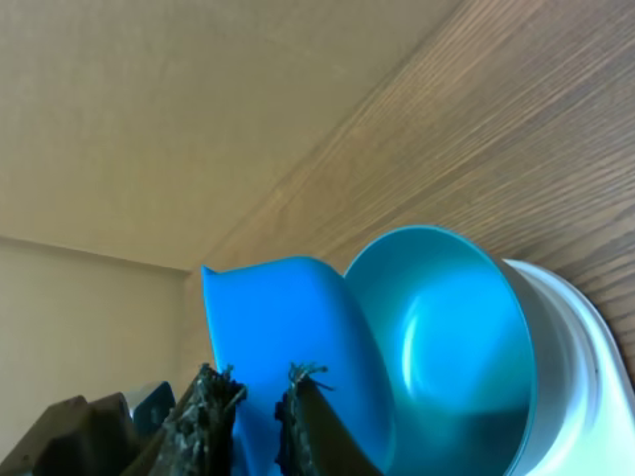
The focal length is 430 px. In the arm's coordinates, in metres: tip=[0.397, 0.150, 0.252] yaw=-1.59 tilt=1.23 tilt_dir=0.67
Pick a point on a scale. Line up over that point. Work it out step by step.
Scale: at (601, 444)
Where the gripper would land: right of the image
Gap right in the image ≈ -0.050 m
Gap up in the image ≈ -0.020 m
Image right, in the arm's axes = (cos(yaw), sin(yaw)) = (cos(-1.59), sin(-1.59)) = (-0.019, -1.000)
Image up, in the arm's axes = (-sin(yaw), cos(yaw)) = (1.000, -0.019)
Move = gap right × image right + gap up × image up = -0.050 × (-0.019, -1.000) + (-0.020) × (1.000, -0.019) = (-0.019, 0.050) m
Goal = tip + move = (0.397, 0.150) + (-0.019, 0.050) = (0.378, 0.200) m
Length of the move = √((-0.019)² + 0.050²) = 0.053 m
Lined up already (within 0.02 m)? 0.053 ≥ 0.02, so no
